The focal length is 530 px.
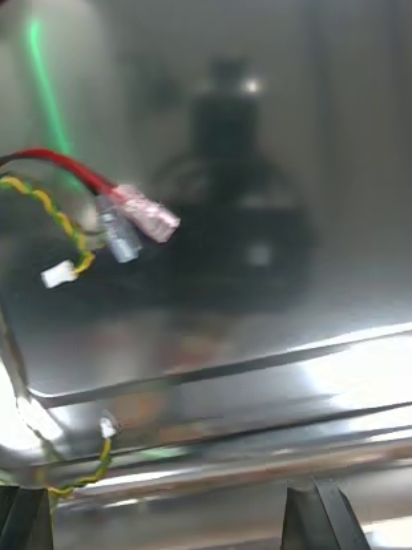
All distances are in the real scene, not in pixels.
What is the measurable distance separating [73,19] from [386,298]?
5.06 inches

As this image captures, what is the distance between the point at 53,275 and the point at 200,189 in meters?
0.055

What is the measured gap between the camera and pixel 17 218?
16.7 centimetres

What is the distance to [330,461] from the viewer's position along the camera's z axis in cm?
17.9

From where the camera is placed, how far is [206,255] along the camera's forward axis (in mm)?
169

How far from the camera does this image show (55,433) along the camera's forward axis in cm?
19.1

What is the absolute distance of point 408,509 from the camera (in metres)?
0.164

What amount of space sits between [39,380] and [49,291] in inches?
1.34

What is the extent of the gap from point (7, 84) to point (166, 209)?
0.062 m

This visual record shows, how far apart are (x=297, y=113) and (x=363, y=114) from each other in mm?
19

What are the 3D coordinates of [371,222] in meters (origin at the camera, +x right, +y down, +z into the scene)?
(0.051, -0.016, 0.164)

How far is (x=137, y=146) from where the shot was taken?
159 millimetres

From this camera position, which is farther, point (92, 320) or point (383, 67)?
point (92, 320)

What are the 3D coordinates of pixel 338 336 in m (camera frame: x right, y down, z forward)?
(0.043, 0.020, 0.176)

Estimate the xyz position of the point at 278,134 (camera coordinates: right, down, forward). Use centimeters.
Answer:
(2.2, -4.2, 15.7)

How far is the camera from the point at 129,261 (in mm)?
170

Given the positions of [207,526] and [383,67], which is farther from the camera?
[207,526]

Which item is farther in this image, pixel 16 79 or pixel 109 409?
pixel 109 409

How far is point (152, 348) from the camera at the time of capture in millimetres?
179

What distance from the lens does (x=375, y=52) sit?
5.87 inches
